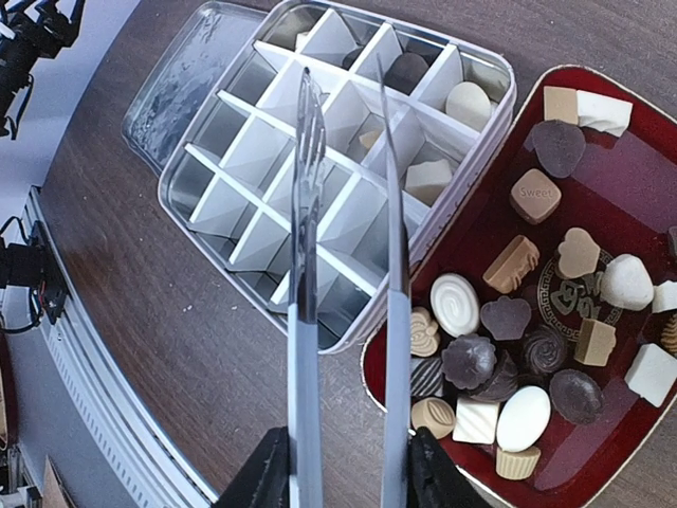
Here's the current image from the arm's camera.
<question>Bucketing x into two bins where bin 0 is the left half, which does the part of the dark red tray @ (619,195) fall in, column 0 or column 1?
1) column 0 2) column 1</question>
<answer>2) column 1</answer>
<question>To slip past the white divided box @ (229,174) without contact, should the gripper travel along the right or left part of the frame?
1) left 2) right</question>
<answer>2) right</answer>
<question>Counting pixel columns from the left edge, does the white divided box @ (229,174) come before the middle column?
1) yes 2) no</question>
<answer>1) yes</answer>
